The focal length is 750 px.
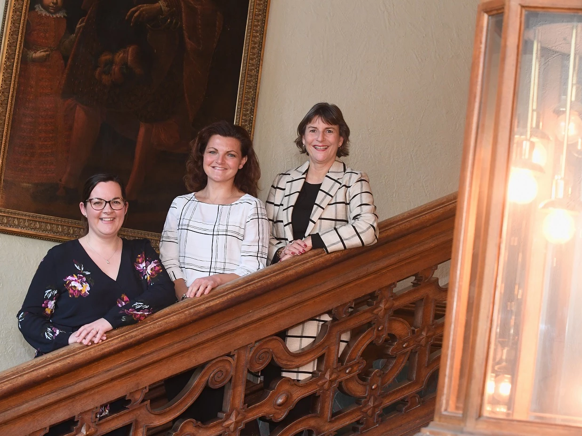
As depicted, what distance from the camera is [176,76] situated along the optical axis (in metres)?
4.80

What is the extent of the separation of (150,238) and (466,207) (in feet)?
9.71

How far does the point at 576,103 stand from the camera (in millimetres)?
2044

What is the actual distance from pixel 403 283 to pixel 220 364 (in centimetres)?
264

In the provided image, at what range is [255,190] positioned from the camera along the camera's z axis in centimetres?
396

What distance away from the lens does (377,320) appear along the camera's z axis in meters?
3.35

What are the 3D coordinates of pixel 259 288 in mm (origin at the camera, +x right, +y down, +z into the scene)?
(-126, 286, 3050)

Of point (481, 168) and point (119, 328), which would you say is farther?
point (119, 328)

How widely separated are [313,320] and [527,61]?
5.99ft

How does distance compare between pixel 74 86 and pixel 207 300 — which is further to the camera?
pixel 74 86

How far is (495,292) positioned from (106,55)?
3.28 m

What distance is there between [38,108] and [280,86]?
1.58 m

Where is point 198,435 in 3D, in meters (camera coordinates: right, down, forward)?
(-0.36, 0.85, 2.93)

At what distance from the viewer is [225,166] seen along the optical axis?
12.4 feet

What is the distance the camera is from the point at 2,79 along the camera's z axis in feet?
14.0

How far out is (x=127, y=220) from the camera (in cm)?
464

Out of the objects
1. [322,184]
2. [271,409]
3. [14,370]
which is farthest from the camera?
[322,184]

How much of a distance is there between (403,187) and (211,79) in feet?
4.99

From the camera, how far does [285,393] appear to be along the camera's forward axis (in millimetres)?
3117

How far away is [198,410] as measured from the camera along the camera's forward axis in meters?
3.25

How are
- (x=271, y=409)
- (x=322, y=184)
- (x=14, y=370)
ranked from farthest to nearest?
(x=322, y=184), (x=271, y=409), (x=14, y=370)

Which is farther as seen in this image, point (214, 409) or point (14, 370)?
point (214, 409)

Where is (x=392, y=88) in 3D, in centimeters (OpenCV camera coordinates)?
(71, -91, 524)
